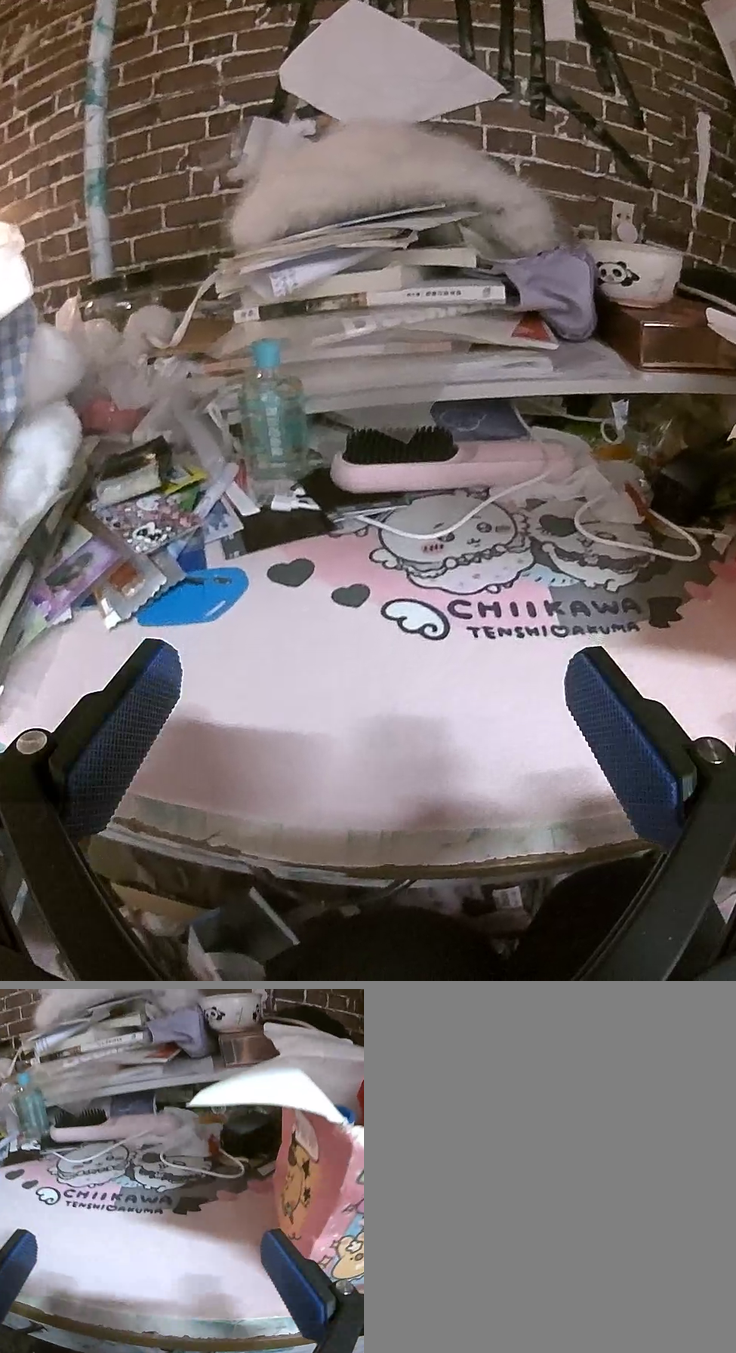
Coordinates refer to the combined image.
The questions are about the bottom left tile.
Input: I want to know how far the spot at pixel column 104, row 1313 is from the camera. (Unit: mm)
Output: 164 mm from the camera.
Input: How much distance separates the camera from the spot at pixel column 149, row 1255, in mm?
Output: Close to 211 mm.
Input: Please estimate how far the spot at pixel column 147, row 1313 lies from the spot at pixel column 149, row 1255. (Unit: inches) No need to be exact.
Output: Roughly 2 in.
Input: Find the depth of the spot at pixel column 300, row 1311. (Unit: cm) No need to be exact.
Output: Its depth is about 8 cm.
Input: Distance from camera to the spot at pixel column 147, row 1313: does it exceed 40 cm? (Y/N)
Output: N
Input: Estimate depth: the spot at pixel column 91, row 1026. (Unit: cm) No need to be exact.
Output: 40 cm from the camera.
